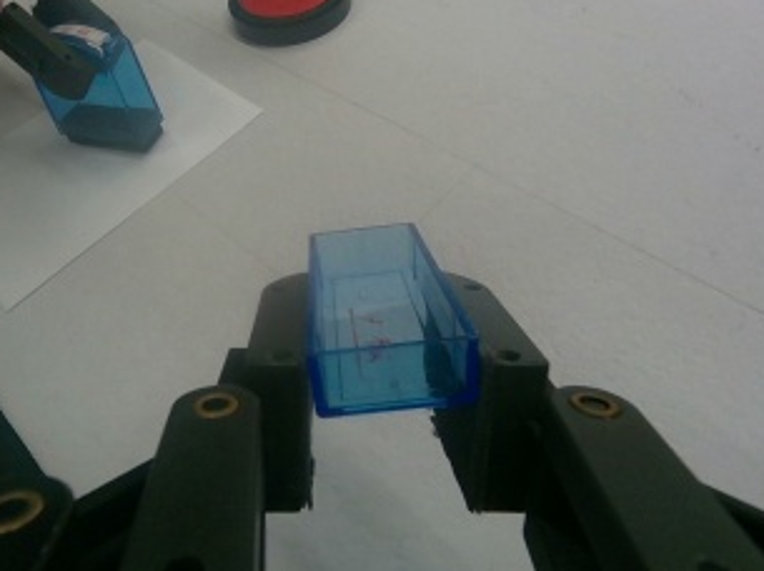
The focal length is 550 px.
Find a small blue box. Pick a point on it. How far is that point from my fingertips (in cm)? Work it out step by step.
Where the fingertips would meet: at (365, 319), depth ≈ 11.2 cm
Small blue box: at (111, 118), depth ≈ 25.8 cm
Ahead = object depth − fingertip depth = 25.8 − 11.2 = 14.6 cm
Right of the fingertips ≈ -10.9 cm
Down from the fingertips ≈ -8.6 cm
Straight-line distance = √(ahead² + right² + down²) = √(14.6² + (-10.9)² + (-8.6)²) = 20.1 cm
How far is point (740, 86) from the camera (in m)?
0.23
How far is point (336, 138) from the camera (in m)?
0.25
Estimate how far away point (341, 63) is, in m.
0.28
